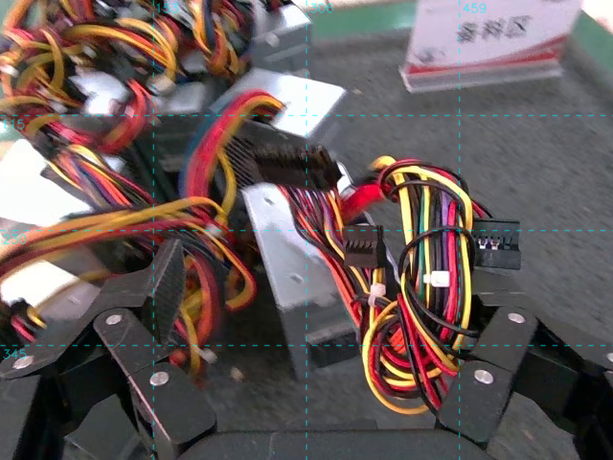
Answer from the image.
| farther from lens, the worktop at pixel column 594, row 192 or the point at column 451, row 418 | the worktop at pixel column 594, row 192 |
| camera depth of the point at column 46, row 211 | 10.1 inches |
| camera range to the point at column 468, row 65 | 21.8 inches |
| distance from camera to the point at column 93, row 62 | 12.4 inches |
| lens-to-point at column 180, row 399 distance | 3.0 inches |
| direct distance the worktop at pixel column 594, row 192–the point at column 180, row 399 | 19.0 inches |
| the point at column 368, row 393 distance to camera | 12.4 inches |
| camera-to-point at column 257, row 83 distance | 13.0 inches |
